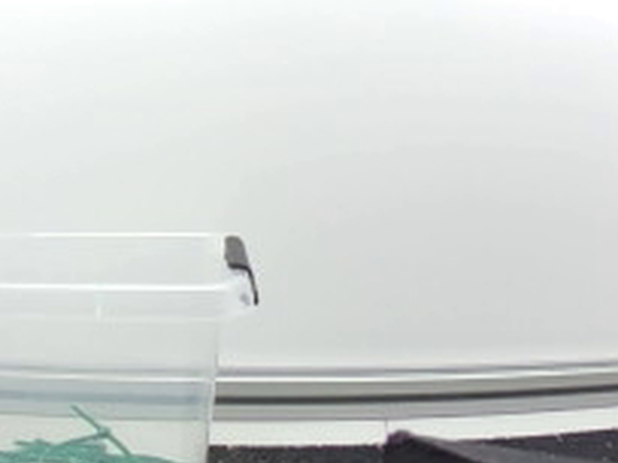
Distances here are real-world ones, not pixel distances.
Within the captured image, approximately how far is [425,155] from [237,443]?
12.22 inches

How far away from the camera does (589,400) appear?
2.121 feet

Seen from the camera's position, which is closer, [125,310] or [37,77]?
[125,310]

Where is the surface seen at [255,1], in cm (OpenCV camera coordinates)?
(-4.2, -20.8, 59.8)

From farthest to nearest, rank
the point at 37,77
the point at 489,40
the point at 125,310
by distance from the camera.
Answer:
1. the point at 489,40
2. the point at 37,77
3. the point at 125,310

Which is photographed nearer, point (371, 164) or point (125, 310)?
point (125, 310)

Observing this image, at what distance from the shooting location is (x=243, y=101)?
24.00 inches

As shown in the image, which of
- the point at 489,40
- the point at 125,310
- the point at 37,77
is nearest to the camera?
the point at 125,310

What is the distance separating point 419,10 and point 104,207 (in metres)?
0.347

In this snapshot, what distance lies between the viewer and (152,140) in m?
0.603

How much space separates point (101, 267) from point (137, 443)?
0.178 meters

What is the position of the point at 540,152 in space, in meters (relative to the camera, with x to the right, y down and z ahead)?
(0.232, -0.078, 0.655)

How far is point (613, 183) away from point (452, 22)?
23.5 cm

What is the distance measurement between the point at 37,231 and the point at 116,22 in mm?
207

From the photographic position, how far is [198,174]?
0.613 m

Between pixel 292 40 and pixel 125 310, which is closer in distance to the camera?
pixel 125 310

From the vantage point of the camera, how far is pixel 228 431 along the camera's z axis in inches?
22.41

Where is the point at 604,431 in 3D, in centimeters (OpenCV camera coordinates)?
(26.9, 16.9, 55.4)

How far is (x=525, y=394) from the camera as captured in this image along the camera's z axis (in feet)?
2.095

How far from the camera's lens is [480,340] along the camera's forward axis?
2.204ft

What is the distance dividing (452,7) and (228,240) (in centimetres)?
34.7

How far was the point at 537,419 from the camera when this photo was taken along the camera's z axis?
2.020 feet

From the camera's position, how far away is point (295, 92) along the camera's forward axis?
2.017ft
